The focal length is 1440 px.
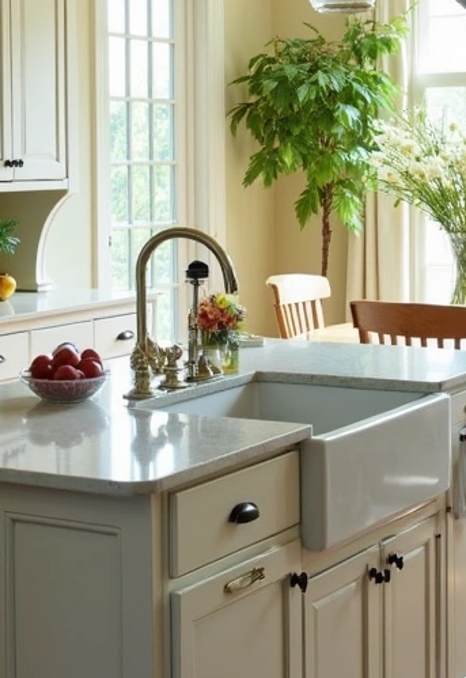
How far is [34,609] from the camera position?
237 cm

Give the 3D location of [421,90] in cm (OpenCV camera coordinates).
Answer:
(86, -114, 667)

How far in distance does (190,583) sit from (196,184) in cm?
430

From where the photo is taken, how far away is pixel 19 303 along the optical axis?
4.88 metres

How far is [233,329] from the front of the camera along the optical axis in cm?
330

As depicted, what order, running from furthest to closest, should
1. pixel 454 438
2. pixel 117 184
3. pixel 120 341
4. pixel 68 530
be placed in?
1. pixel 117 184
2. pixel 120 341
3. pixel 454 438
4. pixel 68 530

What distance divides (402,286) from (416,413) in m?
3.59

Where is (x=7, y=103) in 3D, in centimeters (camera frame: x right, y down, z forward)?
(-77, -81, 489)

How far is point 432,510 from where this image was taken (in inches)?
131

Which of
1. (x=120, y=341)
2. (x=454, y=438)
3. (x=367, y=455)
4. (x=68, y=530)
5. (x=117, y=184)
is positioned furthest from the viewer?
(x=117, y=184)

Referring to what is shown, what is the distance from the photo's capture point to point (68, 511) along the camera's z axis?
2330mm

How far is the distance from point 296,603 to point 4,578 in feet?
1.95

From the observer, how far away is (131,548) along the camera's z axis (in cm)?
228

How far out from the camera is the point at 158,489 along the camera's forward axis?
2.24 m

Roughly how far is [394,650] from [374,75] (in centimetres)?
366

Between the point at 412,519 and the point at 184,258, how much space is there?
3.42m

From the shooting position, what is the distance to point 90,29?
225 inches

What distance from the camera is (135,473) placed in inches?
90.0

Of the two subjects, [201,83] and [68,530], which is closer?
[68,530]

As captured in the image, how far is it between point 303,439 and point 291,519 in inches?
5.9

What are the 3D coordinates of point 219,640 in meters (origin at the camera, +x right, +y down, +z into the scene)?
(-0.02, 0.51, 2.46)

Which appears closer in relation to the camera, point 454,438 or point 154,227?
point 454,438

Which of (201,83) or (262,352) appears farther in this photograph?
(201,83)
